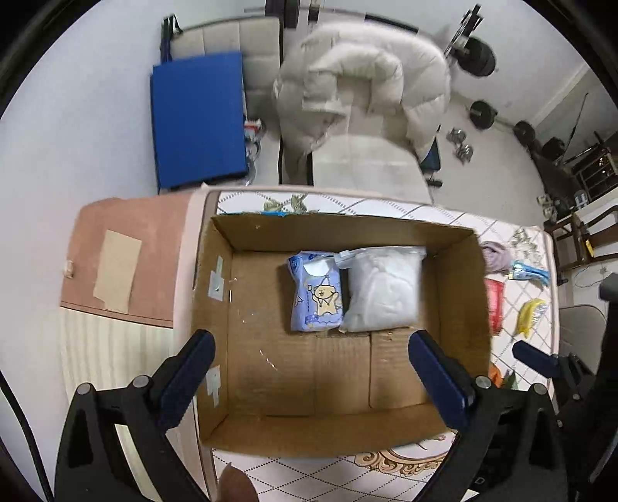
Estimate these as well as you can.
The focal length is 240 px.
Operator: What's the length of the vector from point (230,364) to point (351,199) in cm?
Robot: 30.5 cm
Operator: Compared with point (411,130), is point (239,279) closer to the camera?
Robot: yes
Operator: Estimate the distance between the camera and point (210,257). (in cm)
Robot: 24.3 cm
Operator: depth of point (115,228)
(in cm)
Robot: 32.2 cm
Operator: What's the depth to point (351,199) in cm?
Robot: 36.5 cm
Operator: Guess how far point (230,364) is from the lens. (in cm)
Robot: 28.7 cm
Operator: does the camera sit more than 70 cm from point (316,394)
Robot: no
Operator: Any idea how far point (411,130) is from point (316,394) in cm?
Robot: 81.3 cm
